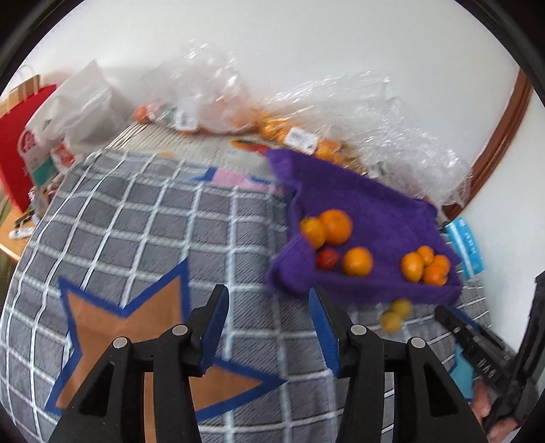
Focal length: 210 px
depth of the point at <314, 169>: 291 millimetres
the point at <193, 96> distance from viewpoint: 234 millimetres
the point at <156, 265> range from camera: 158 millimetres
3D dist the point at <394, 121> to the point at <354, 314>: 396 millimetres
depth at the point at <354, 314>: 190 millimetres
estimated 3D distance, the point at <145, 256> to the point at <314, 169>: 247 millimetres
range the point at <193, 96> to the point at <233, 397>: 343 millimetres
